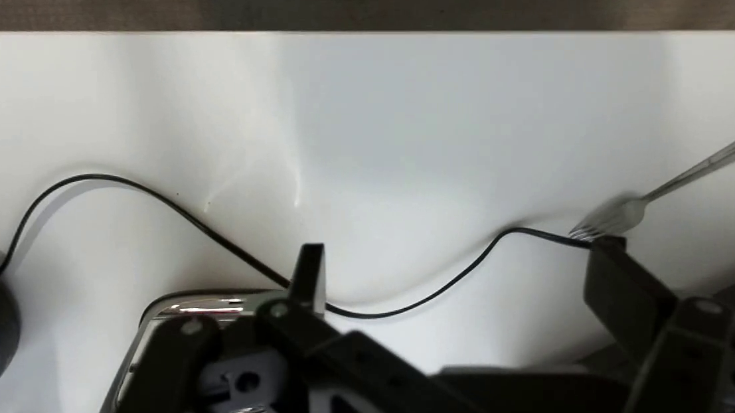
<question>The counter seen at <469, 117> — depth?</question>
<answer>Approx. 449 mm</answer>
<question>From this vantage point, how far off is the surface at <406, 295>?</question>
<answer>Approx. 504 mm</answer>
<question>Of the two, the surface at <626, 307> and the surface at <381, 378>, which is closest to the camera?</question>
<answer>The surface at <381, 378></answer>
